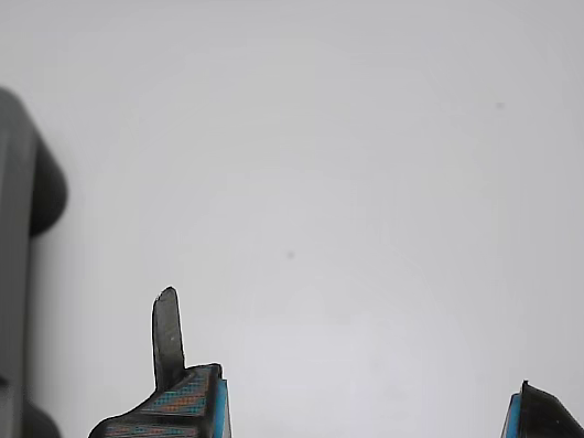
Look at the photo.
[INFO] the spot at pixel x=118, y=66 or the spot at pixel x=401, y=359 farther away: spot at pixel x=118, y=66
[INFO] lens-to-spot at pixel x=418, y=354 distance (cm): 28.6
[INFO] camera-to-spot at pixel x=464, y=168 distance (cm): 32.1
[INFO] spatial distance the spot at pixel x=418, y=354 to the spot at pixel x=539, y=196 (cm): 8.9
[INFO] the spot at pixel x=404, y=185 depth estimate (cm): 31.9
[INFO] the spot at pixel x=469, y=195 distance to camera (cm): 31.5
